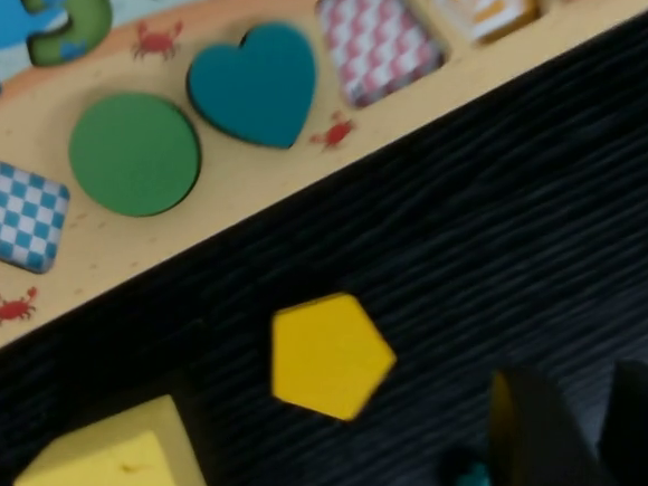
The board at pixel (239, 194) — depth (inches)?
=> 8.2
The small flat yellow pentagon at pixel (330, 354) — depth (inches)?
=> 7.7
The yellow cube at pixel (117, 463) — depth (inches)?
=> 6.7
